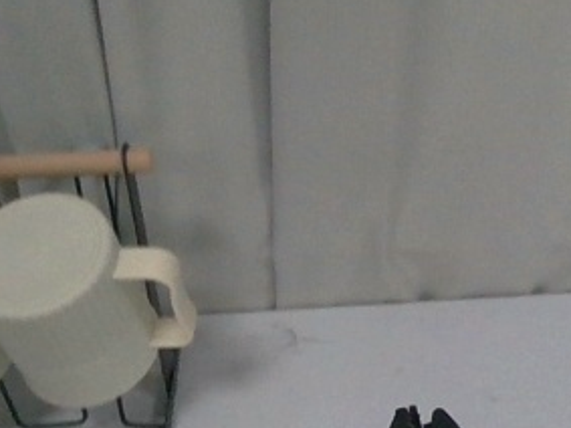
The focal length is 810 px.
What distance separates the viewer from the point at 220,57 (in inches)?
18.69

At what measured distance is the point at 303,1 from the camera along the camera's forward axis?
17.78 inches

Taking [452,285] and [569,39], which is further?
[452,285]

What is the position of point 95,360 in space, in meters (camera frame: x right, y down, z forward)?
(-0.097, 0.075, 0.415)

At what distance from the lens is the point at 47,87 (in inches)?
18.81

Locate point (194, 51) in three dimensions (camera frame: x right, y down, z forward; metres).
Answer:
(-0.052, -0.094, 0.472)

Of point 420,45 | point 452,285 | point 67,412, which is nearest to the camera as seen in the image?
point 420,45

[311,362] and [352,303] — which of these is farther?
[352,303]

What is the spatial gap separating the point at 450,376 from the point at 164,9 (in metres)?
0.298

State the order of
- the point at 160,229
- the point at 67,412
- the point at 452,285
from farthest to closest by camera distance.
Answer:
the point at 452,285
the point at 160,229
the point at 67,412

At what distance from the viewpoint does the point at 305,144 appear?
508 mm

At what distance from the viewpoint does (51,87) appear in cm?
47.8

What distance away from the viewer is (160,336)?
0.448m

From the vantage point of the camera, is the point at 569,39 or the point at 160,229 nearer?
the point at 569,39

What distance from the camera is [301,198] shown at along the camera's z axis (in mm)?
535

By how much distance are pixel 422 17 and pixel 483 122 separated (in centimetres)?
8.3

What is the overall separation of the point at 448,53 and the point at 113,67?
196mm

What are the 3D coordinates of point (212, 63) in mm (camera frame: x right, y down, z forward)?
(-42, -88, 477)

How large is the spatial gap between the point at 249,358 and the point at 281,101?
18.5 cm

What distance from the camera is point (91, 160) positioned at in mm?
447

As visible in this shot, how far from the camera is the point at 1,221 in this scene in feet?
1.335

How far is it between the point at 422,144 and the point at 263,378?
0.621 ft

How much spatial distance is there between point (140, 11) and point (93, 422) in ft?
0.821
